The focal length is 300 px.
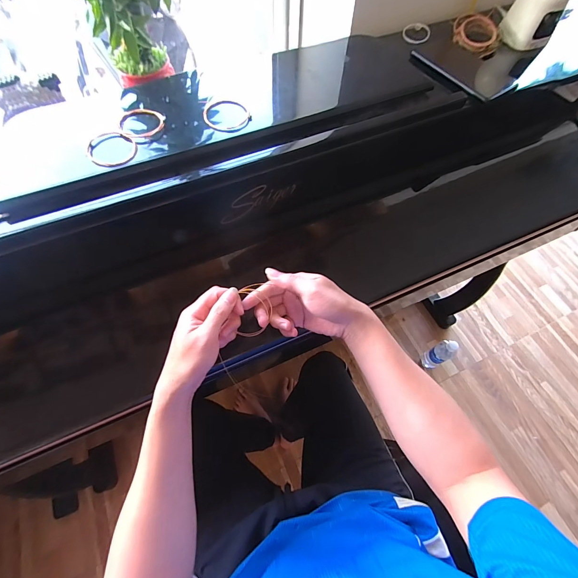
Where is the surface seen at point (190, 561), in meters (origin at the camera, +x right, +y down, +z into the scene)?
(-0.112, 0.309, 0.347)

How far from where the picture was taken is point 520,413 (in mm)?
1100

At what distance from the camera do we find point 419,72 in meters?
0.477

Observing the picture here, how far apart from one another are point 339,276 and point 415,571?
140.4 centimetres

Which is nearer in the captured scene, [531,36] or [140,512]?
[140,512]

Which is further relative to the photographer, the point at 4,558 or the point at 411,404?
the point at 4,558

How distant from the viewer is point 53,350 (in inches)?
71.00

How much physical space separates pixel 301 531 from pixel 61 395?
7.198 ft

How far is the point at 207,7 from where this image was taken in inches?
43.62

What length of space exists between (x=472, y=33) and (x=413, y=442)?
0.671 metres

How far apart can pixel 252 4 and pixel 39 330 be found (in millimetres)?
1492

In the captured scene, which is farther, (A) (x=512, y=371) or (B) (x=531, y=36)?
(A) (x=512, y=371)

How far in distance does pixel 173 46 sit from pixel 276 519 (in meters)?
1.364

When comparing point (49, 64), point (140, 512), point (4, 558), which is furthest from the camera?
point (49, 64)

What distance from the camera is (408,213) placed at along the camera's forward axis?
4.267 feet

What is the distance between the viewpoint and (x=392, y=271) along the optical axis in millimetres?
1459

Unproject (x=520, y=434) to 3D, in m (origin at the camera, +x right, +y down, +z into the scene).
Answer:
(0.816, 0.512, 1.074)

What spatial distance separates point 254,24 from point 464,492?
1528 mm

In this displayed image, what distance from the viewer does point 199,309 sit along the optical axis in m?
0.357

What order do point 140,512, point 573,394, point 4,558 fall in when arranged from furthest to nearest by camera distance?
point 573,394 → point 4,558 → point 140,512

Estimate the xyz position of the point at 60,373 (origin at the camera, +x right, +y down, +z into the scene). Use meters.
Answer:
(-1.434, 0.533, 1.915)

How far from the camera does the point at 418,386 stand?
1.219ft

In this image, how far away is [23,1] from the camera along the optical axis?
3.806 feet
